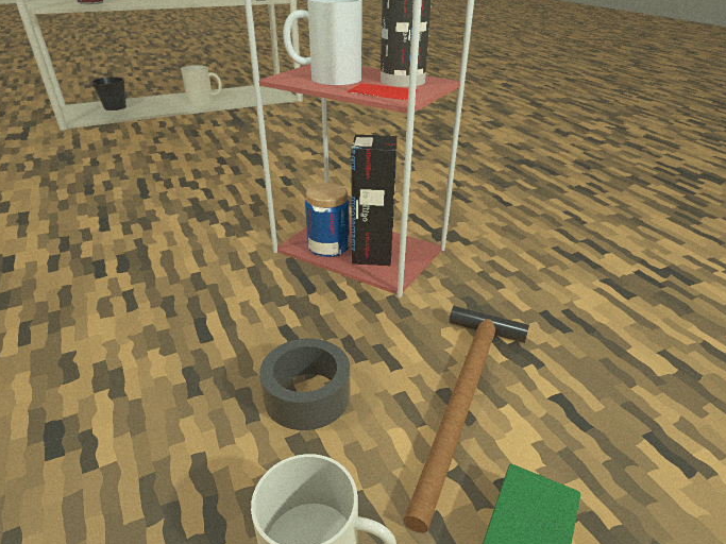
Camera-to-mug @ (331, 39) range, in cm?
69.8
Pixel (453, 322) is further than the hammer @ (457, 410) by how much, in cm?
15.8
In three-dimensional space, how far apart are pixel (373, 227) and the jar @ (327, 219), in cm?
7.7
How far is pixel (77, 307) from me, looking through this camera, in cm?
77.1
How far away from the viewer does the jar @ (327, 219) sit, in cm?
83.3
